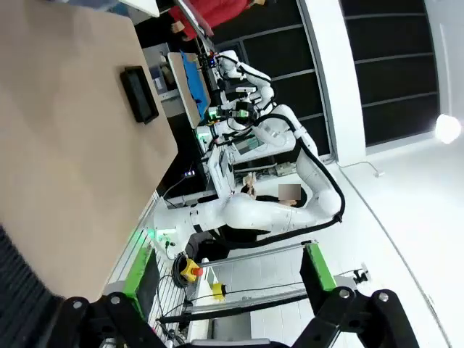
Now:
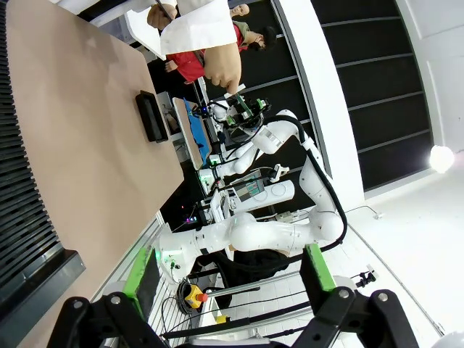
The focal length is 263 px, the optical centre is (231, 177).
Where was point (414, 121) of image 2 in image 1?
[422, 81]
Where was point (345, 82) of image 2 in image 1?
[353, 34]
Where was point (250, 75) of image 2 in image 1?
[253, 22]
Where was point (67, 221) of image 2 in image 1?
[50, 257]
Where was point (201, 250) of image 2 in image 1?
[195, 227]
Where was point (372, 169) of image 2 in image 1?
[375, 125]
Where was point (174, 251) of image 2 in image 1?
[168, 230]
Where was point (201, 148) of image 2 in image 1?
[199, 104]
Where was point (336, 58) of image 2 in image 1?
[344, 9]
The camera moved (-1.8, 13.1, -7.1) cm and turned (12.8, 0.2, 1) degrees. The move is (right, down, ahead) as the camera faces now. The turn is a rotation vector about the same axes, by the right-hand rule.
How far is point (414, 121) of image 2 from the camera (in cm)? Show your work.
In image 1: (422, 81)
Lens distortion: too large to triangulate
Depth by eye ≈ 457.6 cm
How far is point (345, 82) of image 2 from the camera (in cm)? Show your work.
In image 1: (353, 34)
Lens distortion: too large to triangulate
Depth by eye ≈ 445.2 cm
